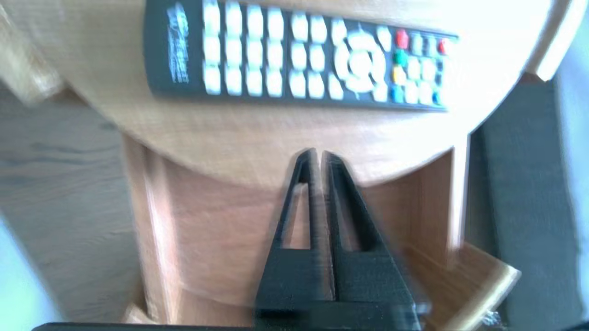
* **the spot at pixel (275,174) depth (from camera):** 8 inches
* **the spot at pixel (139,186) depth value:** 9 inches
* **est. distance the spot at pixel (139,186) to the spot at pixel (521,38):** 12 inches
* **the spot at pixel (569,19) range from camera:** 8 inches
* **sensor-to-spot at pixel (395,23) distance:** 8 inches
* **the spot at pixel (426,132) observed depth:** 9 inches
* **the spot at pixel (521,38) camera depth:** 9 inches
